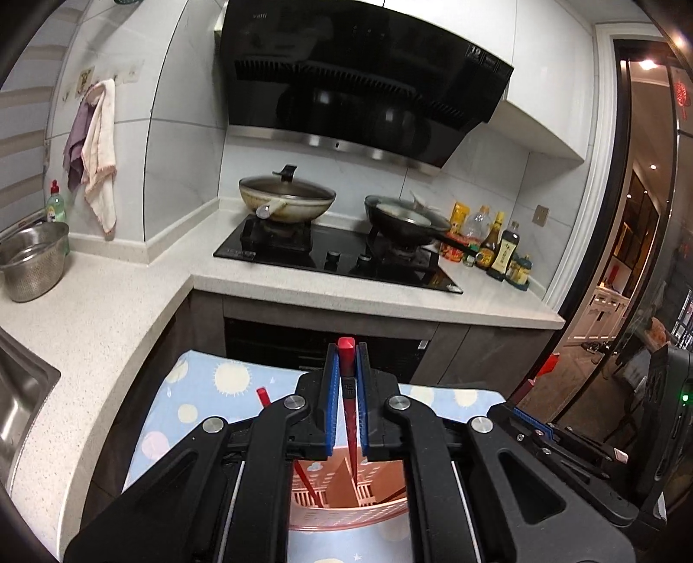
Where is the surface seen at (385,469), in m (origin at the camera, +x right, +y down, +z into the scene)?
(0.045, 0.224, 0.256)

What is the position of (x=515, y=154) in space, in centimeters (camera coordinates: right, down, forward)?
(87.7, -65.9, 106.9)

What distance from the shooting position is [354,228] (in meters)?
1.145

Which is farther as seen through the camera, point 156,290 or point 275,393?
point 156,290

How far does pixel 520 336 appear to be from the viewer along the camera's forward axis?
2.700 feet

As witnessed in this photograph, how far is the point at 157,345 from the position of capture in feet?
1.317

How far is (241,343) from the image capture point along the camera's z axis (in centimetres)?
69.4

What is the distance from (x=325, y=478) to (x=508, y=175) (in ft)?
4.771

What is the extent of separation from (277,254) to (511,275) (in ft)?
3.300

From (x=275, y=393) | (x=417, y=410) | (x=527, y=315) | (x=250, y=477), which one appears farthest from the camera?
(x=527, y=315)

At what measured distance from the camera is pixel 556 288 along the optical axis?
882 millimetres

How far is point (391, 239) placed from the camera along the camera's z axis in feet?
2.938

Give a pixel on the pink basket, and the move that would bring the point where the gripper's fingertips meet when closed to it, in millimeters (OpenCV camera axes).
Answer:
(346,489), offset (0, 177, 79)

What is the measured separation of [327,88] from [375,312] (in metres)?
0.754

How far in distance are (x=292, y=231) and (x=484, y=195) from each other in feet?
3.152

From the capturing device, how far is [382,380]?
0.095 metres

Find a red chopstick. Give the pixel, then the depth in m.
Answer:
(348,389), 0.118 m

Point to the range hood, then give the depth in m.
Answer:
(363, 82), 0.669 m

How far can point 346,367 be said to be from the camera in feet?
0.377

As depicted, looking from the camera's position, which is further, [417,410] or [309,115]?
[309,115]
